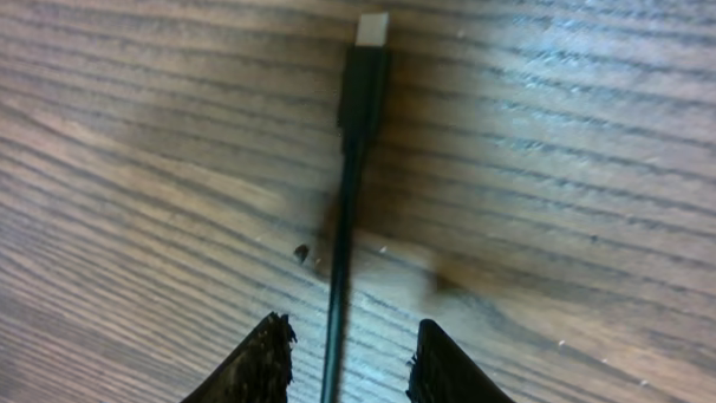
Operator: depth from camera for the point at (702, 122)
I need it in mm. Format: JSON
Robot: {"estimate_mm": 86}
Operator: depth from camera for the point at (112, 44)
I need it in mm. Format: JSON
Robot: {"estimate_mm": 106}
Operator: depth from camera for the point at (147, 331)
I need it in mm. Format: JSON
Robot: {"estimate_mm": 132}
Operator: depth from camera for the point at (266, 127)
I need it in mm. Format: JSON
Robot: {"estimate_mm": 105}
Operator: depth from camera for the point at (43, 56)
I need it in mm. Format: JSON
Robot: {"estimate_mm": 111}
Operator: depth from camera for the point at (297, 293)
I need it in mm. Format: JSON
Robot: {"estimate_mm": 117}
